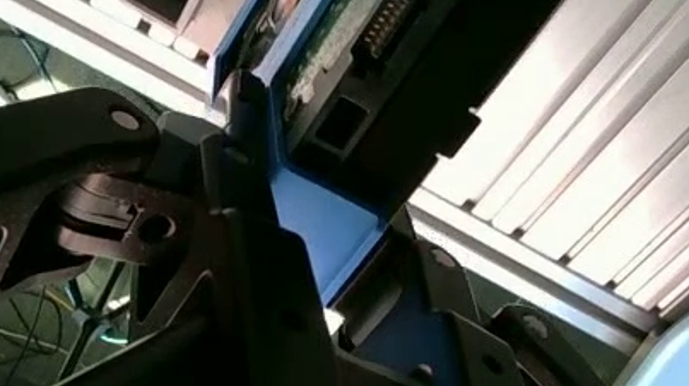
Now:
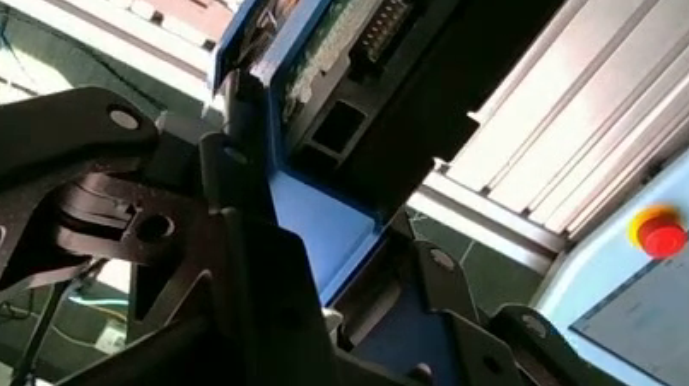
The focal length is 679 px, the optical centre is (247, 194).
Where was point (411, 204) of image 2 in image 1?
[478, 271]
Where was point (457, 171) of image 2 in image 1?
[532, 236]
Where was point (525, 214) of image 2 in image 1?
[610, 287]
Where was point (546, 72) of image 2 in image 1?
[642, 129]
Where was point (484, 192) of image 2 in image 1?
[563, 261]
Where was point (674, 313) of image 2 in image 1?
out of view
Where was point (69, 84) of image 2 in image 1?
hidden
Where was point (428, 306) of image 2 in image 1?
on the gripper
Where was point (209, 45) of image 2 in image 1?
hidden
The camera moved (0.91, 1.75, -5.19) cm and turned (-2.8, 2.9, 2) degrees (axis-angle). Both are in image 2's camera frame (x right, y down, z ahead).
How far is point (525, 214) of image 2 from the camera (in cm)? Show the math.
Match in image 1: (610, 287)
Lens distortion: small
Corrected for the turn = (610, 287) rotated by (2.8, -2.9, -2) degrees = (568, 240)
Shift in x = 568 - 525 = 43 px
Pixels from centre = 568 - 247 = 321 px
Depth = (focal length × move right - pixels from centre × move ahead) / shift = (679 × 0.91 - 321 × (-5.19)) / 43 = (617.89 - (-1665.99)) / 43 = 2283.88 / 43 = 53.1 cm
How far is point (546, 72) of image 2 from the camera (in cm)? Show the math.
Match in image 1: (642, 129)
Lens distortion: small
Corrected for the turn = (642, 129) rotated by (2.8, -2.9, -2) degrees = (597, 85)
Shift in x = 597 - 546 = 51 px
Pixels from centre = 597 - 247 = 350 px
Depth = (focal length × move right - pixels from centre × move ahead) / shift = (679 × 0.91 - 350 × (-5.19)) / 51 = (617.89 - (-1816.5)) / 51 = 2434.39 / 51 = 47.7 cm
